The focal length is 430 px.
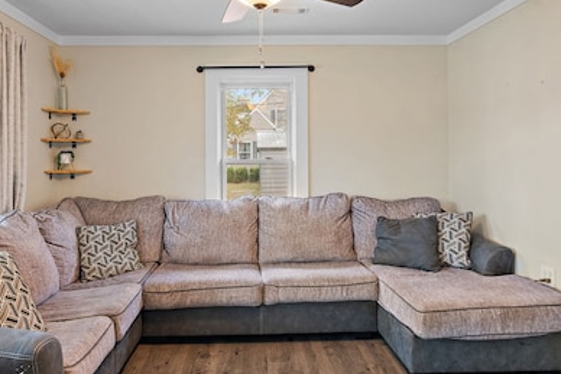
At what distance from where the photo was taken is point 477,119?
3.70m

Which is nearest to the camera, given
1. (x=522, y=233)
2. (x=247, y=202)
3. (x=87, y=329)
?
(x=87, y=329)

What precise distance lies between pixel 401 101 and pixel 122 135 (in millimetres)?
2669

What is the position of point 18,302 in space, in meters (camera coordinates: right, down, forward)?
(-1.25, 0.55, 2.04)

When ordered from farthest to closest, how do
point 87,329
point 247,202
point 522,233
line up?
point 247,202
point 522,233
point 87,329

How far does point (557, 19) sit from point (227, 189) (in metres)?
2.88

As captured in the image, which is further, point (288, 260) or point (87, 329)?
point (288, 260)

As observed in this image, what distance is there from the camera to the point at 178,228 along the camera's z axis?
370cm

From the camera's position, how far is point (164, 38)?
12.9 ft

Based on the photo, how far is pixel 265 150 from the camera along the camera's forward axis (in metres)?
4.17

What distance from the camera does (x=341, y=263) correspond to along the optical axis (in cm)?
362

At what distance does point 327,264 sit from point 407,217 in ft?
2.82

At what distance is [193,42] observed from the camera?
3.96 m

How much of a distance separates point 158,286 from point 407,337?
1.68 metres

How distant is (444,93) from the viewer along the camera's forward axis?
4191mm

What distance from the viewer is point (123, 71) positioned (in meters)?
3.95

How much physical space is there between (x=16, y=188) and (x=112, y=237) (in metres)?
0.77

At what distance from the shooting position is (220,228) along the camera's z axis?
12.1 ft

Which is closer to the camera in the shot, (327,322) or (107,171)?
(327,322)

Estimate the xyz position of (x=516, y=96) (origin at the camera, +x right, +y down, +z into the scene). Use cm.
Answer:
(170, -67, 318)

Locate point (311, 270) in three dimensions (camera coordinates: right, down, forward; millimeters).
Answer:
(228, 627, 3331)

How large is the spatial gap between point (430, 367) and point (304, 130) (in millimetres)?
2242
